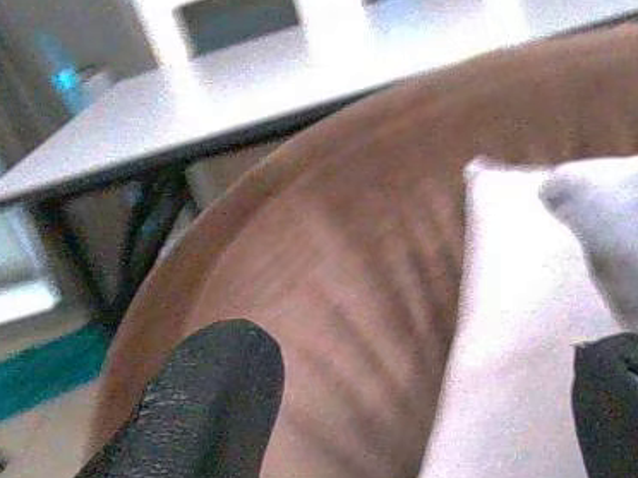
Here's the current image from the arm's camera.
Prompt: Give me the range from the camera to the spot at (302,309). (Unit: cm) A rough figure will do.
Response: 60 cm

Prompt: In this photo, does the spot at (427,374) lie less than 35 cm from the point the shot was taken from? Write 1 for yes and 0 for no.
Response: 0

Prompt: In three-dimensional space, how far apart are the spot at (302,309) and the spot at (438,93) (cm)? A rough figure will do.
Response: 26 cm

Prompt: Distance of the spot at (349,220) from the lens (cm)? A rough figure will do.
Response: 65 cm

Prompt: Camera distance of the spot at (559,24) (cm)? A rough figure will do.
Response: 79 cm

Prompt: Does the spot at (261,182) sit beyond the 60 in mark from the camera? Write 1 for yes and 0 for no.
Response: 0

